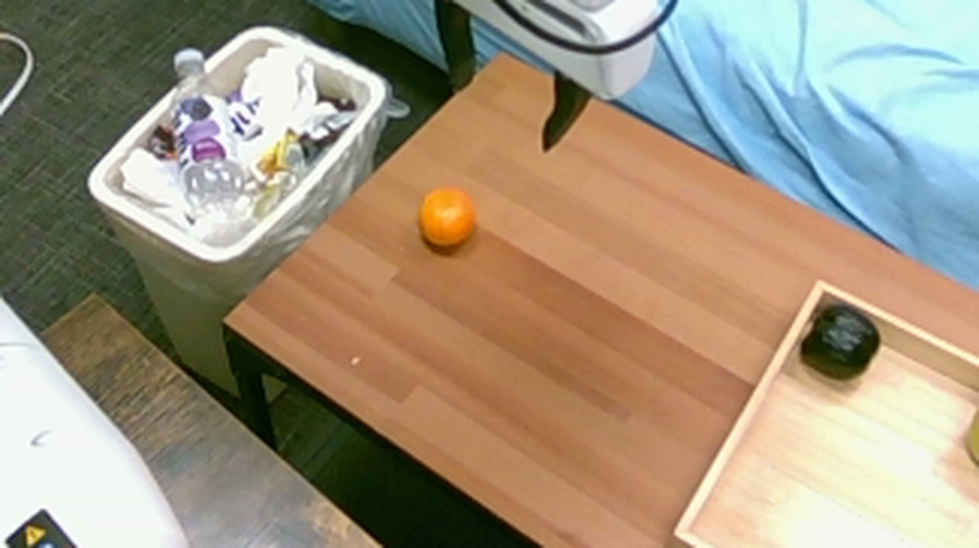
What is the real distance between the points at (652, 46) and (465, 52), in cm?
16.6
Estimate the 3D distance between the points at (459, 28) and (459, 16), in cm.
1.2
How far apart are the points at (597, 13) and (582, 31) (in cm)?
3.3
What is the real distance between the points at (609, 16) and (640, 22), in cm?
2.8
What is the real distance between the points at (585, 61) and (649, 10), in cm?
5.3
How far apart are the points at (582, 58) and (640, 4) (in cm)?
5.6
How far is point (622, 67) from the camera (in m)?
0.733
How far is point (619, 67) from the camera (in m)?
0.731
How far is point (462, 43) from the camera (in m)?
0.868
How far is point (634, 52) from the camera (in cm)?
73.4
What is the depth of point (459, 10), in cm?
84.7
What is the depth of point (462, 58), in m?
0.879
